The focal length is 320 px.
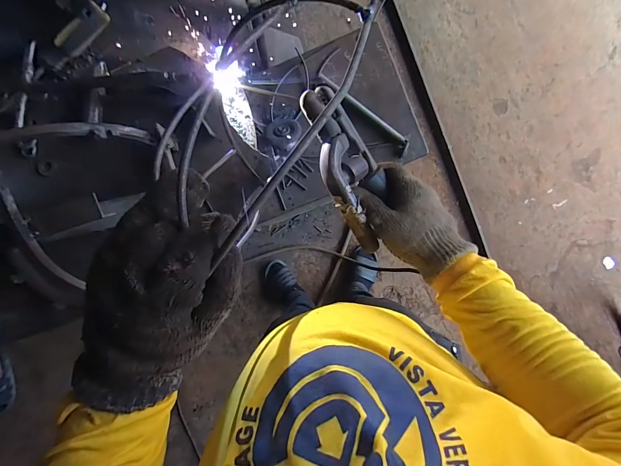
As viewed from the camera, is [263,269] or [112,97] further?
[263,269]

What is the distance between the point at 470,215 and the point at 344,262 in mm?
525

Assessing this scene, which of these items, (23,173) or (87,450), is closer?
(87,450)

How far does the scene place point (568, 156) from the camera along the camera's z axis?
4.120ft

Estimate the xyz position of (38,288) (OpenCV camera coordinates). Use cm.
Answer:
(-35.4, 7.3, 44.2)

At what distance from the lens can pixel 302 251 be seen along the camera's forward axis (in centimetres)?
126.0

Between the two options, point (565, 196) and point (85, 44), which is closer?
point (85, 44)

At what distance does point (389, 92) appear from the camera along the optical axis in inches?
28.33

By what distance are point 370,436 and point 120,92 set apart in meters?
0.498

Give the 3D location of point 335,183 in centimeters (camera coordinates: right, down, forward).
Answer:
(2.8, -5.3, 34.0)

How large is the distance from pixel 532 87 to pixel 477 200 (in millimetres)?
554

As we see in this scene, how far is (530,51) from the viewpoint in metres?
1.287

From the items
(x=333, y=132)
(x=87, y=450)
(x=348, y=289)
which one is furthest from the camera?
(x=348, y=289)

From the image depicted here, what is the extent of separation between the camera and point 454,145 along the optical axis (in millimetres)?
1189

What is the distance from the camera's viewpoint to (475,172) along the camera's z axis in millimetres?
1200

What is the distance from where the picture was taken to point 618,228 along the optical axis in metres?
1.280

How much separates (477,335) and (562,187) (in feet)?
4.389

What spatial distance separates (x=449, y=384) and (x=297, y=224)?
1035 millimetres

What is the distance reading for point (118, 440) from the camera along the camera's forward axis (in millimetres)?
238

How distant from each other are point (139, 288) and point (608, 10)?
6.842 ft

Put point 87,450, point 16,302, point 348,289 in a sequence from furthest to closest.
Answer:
point 348,289
point 16,302
point 87,450

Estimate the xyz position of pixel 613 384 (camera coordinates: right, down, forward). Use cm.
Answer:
(25.3, 12.6, 24.5)

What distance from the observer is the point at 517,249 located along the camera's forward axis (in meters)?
1.219
